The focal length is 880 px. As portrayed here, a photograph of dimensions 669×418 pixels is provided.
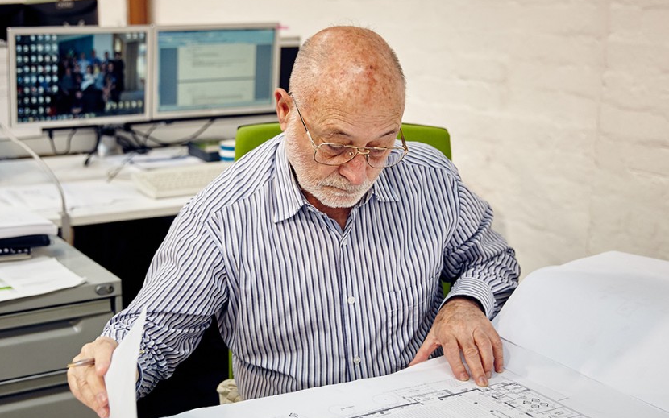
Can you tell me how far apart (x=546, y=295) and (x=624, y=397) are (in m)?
0.22

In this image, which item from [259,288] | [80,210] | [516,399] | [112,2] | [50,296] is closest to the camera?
[516,399]

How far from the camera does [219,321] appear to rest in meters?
1.47

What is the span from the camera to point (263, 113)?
3177mm

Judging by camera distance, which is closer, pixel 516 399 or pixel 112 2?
pixel 516 399

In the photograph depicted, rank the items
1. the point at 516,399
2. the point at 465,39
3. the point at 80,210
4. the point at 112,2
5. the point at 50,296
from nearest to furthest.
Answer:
1. the point at 516,399
2. the point at 50,296
3. the point at 80,210
4. the point at 465,39
5. the point at 112,2

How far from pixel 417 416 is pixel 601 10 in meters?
1.60

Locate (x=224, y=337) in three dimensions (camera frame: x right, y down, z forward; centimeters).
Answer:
(-19, 22, 149)

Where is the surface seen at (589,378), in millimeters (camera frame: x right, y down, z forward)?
(350, 233, 1223)

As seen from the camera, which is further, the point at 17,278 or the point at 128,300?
the point at 128,300

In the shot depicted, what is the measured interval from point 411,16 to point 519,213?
2.78ft

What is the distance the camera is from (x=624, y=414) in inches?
43.9

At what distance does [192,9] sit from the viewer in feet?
15.1

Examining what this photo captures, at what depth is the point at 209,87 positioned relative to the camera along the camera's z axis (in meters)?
3.00

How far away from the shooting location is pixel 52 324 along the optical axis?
1901mm

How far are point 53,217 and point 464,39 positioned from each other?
1.43m

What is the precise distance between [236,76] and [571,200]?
3.98 ft

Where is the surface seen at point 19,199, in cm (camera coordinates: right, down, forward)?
(-88, -3, 241)

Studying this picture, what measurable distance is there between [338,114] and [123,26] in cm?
165

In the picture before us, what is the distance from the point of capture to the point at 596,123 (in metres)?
2.38

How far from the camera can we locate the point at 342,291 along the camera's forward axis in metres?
1.45

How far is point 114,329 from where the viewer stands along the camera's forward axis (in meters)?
1.19

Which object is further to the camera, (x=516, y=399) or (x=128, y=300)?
(x=128, y=300)
